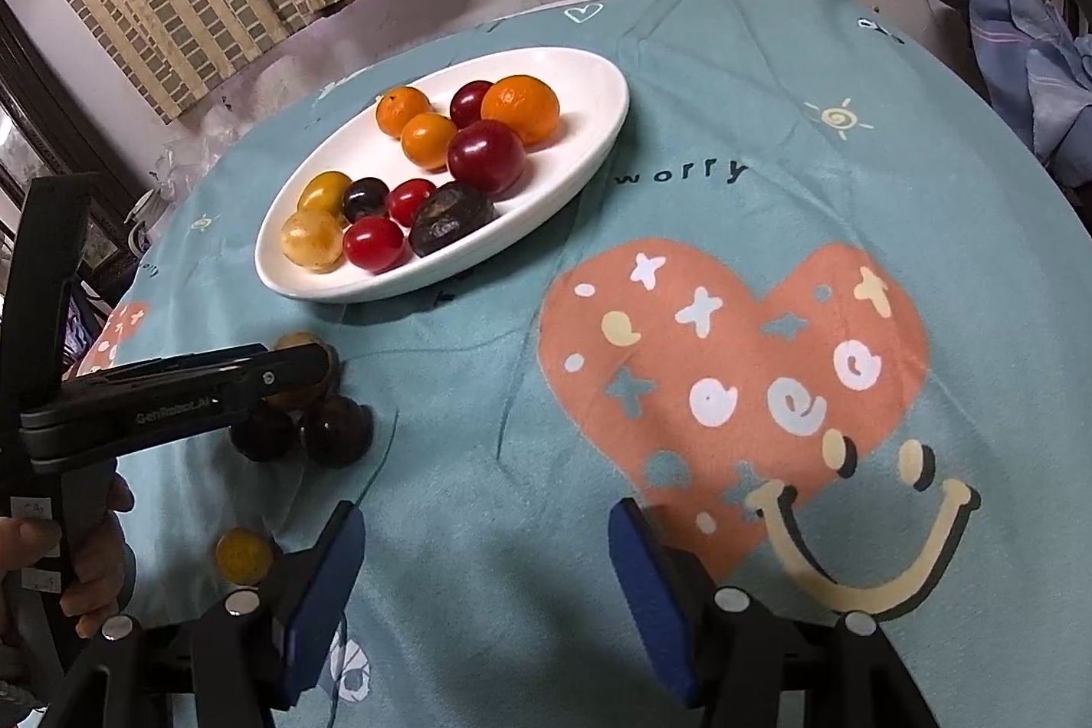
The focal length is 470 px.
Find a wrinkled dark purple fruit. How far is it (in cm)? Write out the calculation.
Pixel: (336, 429)
Edge pixels: (322, 465), (349, 398)
Apparent size = √((349 − 322)² + (465 − 398)²) = 72 px
Actual size ≈ 3.1 cm
Distance = focal length × actual size / apparent size = 470 × 3.1 / 72 = 20.2 cm
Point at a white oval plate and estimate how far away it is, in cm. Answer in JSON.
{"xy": [591, 90], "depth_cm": 24.2}
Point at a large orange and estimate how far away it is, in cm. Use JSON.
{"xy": [523, 104], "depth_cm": 22.4}
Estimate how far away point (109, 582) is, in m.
0.139
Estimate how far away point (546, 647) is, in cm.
12.7
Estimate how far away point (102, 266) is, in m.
1.302
